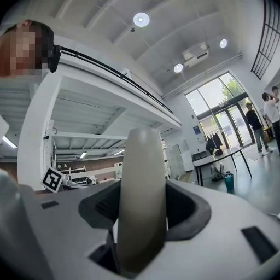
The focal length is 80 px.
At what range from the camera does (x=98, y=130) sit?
9.239 feet

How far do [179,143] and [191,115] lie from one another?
185.5 cm

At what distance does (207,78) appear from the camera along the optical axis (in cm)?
337.3

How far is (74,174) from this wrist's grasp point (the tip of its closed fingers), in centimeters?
84.3

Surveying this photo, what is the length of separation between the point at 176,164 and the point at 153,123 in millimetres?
2684

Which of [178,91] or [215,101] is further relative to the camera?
[178,91]

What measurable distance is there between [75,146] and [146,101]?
1.95 m

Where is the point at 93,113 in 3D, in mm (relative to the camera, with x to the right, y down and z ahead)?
(-1234, -692, 1951)

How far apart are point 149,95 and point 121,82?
210.8cm

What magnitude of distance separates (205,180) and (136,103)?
2942mm

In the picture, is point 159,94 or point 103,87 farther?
point 159,94

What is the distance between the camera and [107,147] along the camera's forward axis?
1600 mm

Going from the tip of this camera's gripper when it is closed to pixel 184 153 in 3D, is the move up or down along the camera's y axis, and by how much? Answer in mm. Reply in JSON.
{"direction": "down", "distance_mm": 724}

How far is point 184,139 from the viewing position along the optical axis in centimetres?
441.8

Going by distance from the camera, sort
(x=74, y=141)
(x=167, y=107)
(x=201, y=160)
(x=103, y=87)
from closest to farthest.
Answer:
(x=74, y=141) → (x=103, y=87) → (x=201, y=160) → (x=167, y=107)

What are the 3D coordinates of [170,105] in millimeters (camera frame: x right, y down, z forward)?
(2045, -2362, 5097)

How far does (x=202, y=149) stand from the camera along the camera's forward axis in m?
3.71

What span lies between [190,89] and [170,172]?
537.0 cm

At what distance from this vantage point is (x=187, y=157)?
157.31 inches

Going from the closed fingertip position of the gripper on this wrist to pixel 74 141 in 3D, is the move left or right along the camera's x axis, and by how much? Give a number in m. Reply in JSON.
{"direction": "left", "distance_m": 0.843}

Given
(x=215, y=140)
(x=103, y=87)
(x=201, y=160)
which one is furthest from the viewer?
(x=215, y=140)

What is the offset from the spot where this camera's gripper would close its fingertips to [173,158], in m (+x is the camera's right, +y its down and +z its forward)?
(1.915, 1.052, 4.382)

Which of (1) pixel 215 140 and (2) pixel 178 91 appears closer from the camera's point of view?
(1) pixel 215 140

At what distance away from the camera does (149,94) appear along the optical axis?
3.21 m

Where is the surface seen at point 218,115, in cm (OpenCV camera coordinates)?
(430.4, -133.9, 332.4)

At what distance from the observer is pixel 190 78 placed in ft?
12.31

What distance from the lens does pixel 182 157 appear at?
414.7 cm
